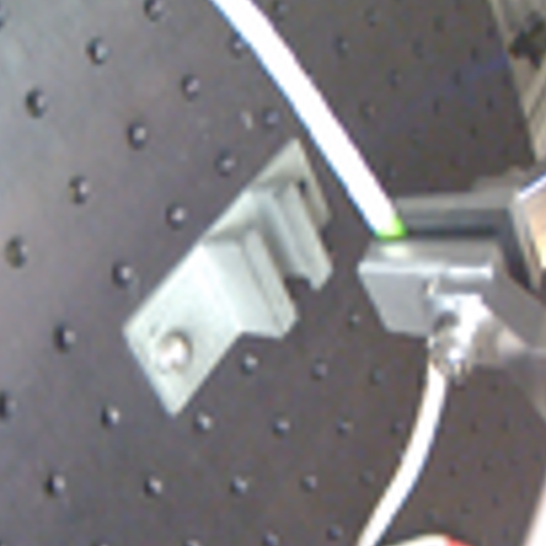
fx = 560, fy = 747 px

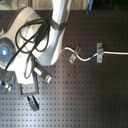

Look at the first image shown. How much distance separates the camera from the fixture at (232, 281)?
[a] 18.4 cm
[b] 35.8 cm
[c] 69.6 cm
a
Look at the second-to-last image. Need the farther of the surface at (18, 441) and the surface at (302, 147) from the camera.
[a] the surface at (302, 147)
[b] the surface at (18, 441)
a
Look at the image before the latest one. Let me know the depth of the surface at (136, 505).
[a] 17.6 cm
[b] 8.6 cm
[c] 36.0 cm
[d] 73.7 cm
a
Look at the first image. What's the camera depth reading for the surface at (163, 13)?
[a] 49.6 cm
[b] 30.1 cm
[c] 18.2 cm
c
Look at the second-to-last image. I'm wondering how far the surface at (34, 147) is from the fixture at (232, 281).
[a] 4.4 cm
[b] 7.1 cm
b
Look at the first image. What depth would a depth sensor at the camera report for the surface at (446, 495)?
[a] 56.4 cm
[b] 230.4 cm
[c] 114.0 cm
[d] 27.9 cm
d
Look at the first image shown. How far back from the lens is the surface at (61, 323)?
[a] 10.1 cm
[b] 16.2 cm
b
